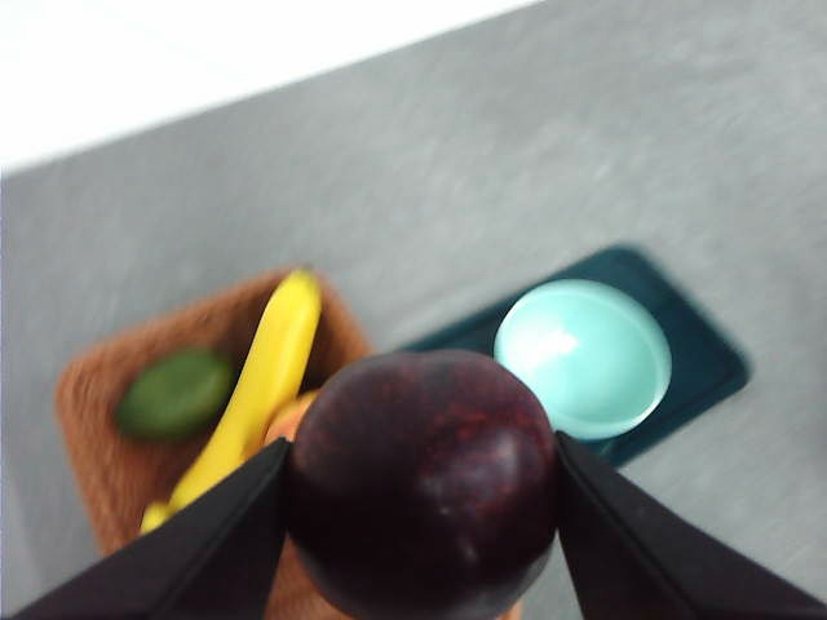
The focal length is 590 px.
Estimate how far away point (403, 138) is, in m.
0.619
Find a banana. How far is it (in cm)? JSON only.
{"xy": [259, 382], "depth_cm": 39.2}
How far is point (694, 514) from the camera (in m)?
0.428
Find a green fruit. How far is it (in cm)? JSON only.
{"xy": [173, 392], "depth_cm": 39.1}
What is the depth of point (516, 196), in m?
0.583
